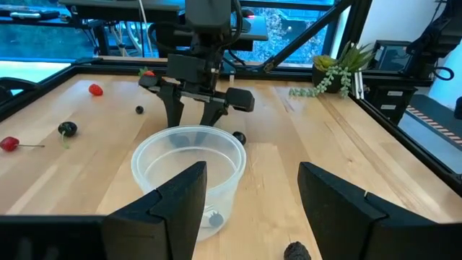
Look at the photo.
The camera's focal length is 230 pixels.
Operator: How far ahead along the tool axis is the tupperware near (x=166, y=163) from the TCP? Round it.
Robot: approximately 13cm
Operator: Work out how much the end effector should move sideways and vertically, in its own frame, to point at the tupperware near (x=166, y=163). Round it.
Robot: 8cm to the left, then 6cm down
